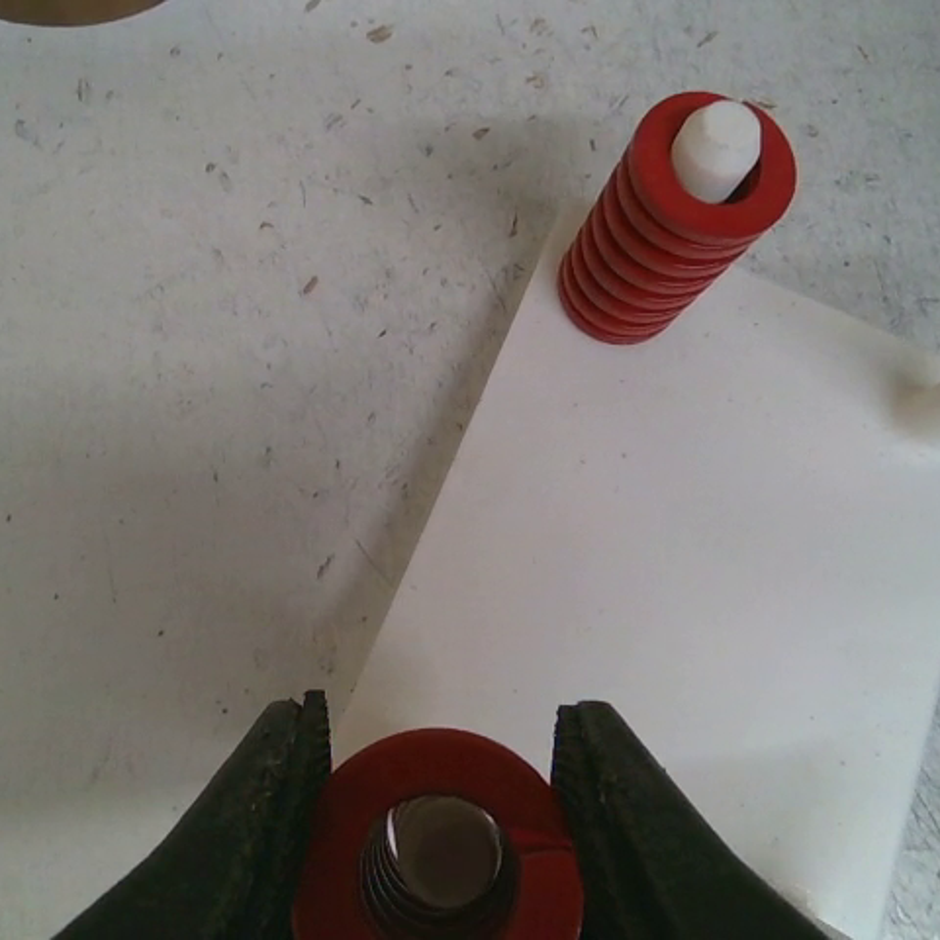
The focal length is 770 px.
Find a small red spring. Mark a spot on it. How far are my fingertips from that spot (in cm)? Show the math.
Where the fingertips would meet: at (448, 747), depth ~ 9.5 cm
Small red spring: at (651, 245), depth ~ 14.5 cm
Ahead = object depth - fingertip depth = 14.5 - 9.5 = 5.0 cm
Right of the fingertips ~ 3.9 cm
Down from the fingertips ~ -7.8 cm
Total distance = sqrt(ahead**2 + right**2 + down**2) = sqrt(5.0**2 + 3.9**2 + (-7.8)**2) = 10.1 cm
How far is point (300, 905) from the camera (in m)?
0.079
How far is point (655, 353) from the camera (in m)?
0.193
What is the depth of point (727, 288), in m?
0.199
